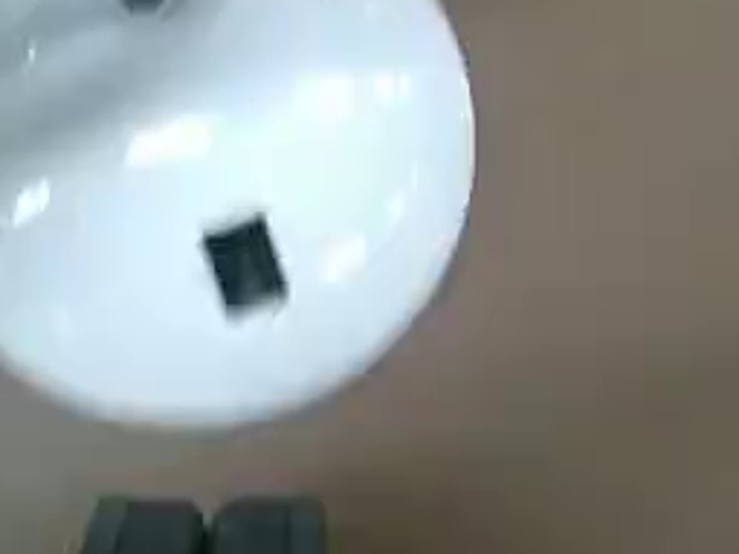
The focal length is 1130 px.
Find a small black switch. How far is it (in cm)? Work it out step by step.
Position in the image: (247, 262)
Endpoints: (231, 225), (260, 307)
Size in the image = sqrt((260 - 231)^2 + (307 - 225)^2) = 87 px
Real size ≈ 1.9 cm
Distance from the camera = focal length * real size / size in the image = 1130 * 1.9 / 87 = 24.7 cm
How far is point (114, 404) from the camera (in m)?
0.264
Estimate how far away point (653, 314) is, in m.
0.281
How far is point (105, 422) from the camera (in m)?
0.269
